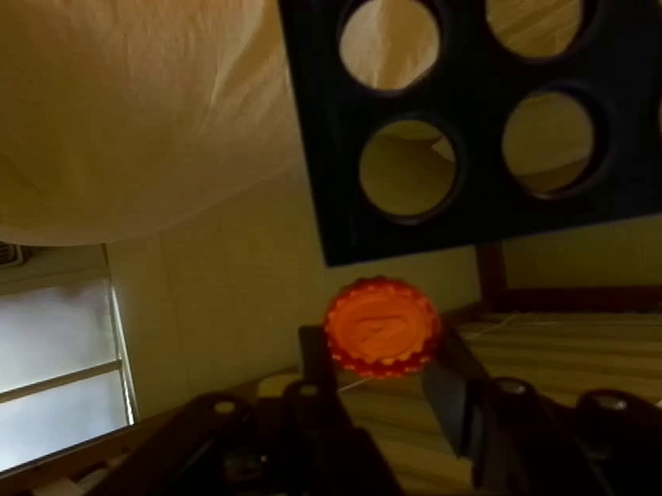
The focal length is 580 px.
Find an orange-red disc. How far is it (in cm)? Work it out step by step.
Location: (383, 322)
Opposite edges: (324, 327), (440, 327)
Span in pixels = 440 - 324 = 116 px
Real span ≈ 3.2 cm
Depth = focal length * real span / span in pixels = 580 * 3.2 / 116 = 16.0 cm
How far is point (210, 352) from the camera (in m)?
1.470
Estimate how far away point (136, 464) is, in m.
0.102
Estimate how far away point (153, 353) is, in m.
1.378
